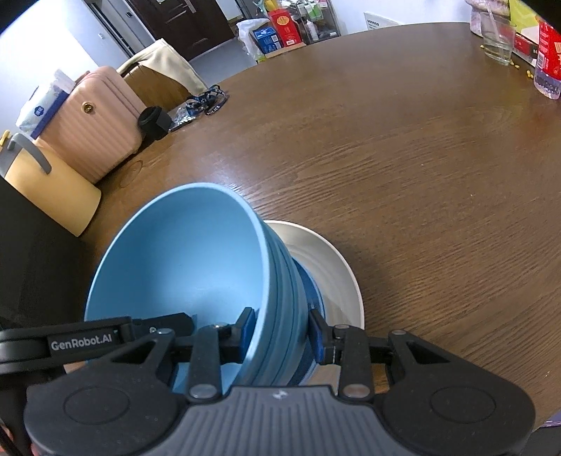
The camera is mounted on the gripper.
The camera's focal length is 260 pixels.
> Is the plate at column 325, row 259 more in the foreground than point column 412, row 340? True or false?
False.
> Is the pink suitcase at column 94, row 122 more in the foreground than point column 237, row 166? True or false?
False.
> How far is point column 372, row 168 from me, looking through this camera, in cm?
Maybe 27.7 centimetres.
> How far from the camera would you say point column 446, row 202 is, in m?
0.228 metres or so.
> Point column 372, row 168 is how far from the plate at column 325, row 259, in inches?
roughly 5.3 inches
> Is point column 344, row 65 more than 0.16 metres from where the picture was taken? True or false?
True.
